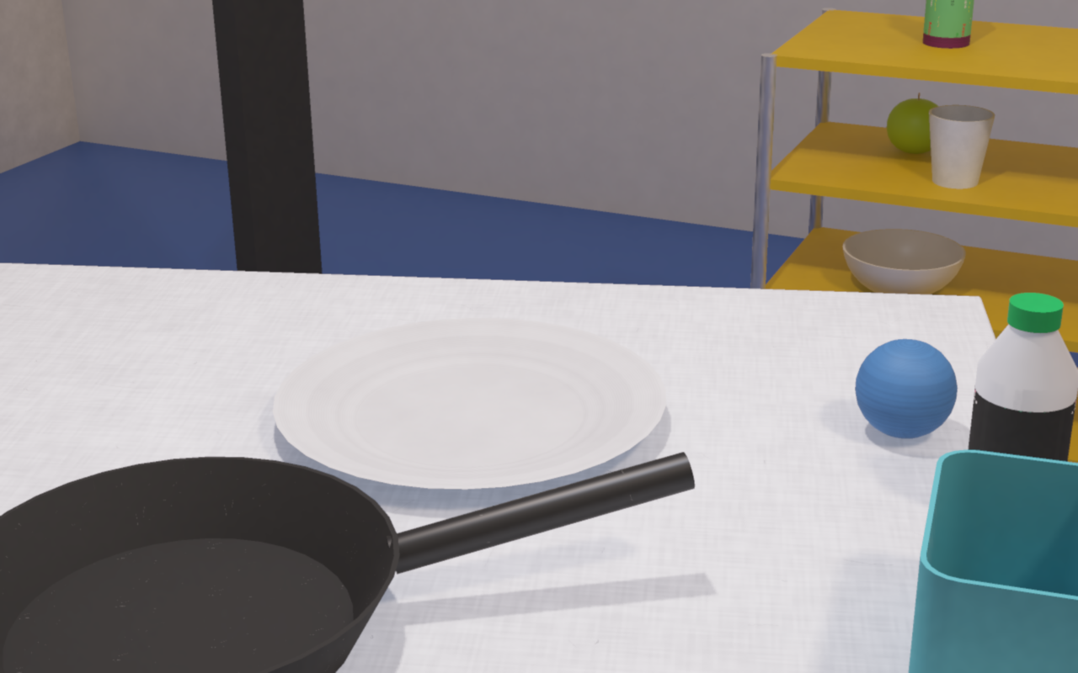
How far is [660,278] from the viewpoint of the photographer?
3.786 m

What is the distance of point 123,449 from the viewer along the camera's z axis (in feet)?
3.467

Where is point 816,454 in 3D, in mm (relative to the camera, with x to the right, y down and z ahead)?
(183, 78, 1040)

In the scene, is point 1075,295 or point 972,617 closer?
point 972,617

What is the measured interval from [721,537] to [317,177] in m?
3.710

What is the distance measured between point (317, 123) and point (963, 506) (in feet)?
12.492

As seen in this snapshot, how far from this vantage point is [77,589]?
89.2 cm

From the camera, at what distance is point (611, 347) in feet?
3.799

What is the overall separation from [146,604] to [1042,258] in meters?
1.813

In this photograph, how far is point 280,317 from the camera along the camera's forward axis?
1.264 metres

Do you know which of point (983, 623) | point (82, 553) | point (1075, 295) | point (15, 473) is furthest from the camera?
point (1075, 295)

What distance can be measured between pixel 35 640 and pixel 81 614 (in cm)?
3.0

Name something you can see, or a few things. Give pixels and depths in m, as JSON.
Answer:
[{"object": "ball", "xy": [906, 389], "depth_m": 1.021}]

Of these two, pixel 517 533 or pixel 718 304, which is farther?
pixel 718 304

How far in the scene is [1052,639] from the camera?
2.420 ft

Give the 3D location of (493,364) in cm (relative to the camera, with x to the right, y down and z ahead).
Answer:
(-3.3, 2.1, 116.5)

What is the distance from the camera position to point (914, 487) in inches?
39.31

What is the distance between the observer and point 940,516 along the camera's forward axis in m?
0.869
